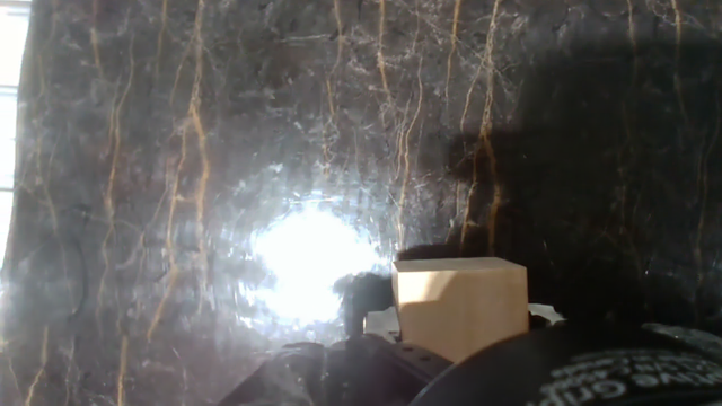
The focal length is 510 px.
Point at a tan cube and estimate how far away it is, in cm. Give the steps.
Location: (463, 299)
Edge pixels: (398, 312), (527, 307)
Apparent span = √((527 - 398)² + (312 - 307)²) = 129 px
Real span ≈ 4.6 cm
Distance = focal length × real span / apparent span = 510 × 4.6 / 129 = 18.2 cm
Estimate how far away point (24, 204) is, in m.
0.261
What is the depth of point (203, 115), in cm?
25.9
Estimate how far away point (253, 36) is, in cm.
26.0
